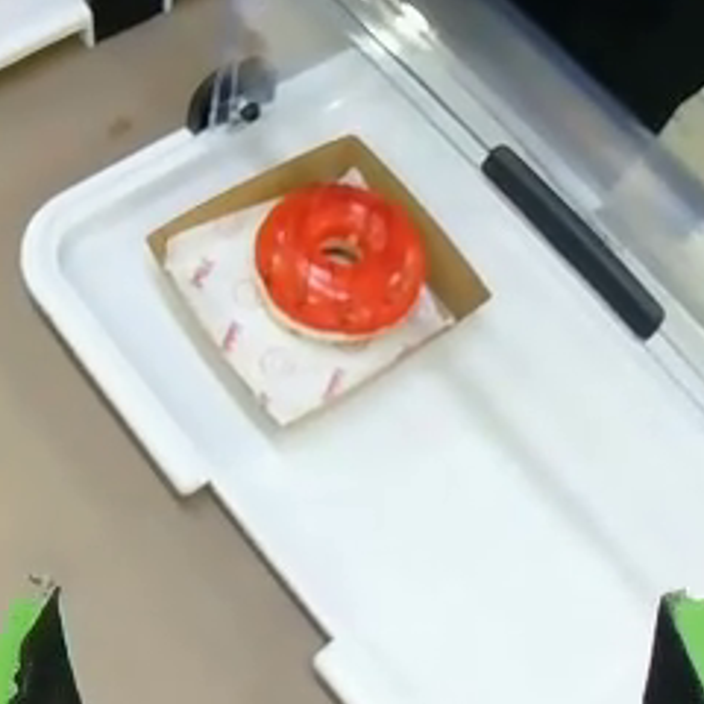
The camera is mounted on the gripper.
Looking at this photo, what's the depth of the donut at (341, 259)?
58.2 centimeters.
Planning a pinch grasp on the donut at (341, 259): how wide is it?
9.1 centimeters.
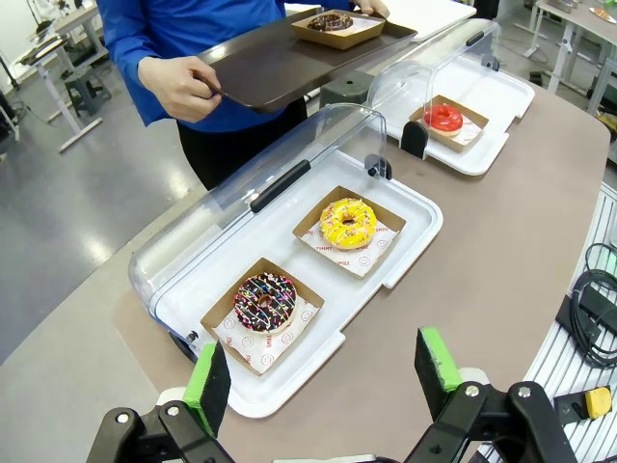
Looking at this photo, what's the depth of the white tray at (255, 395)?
45.1 centimeters.
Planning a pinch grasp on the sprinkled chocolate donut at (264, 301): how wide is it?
9.0 centimeters.
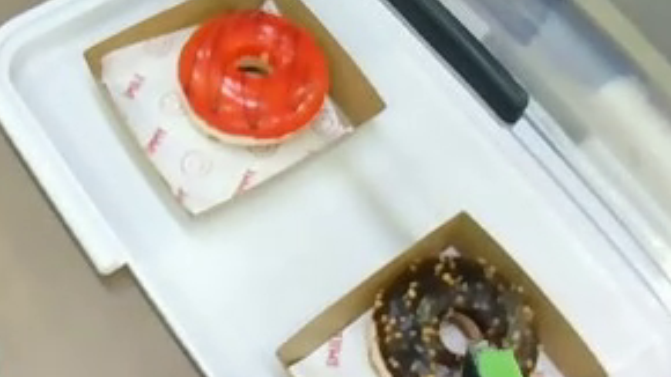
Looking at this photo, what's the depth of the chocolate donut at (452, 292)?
43.7 centimeters.
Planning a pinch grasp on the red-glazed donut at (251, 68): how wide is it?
9.0 centimeters.
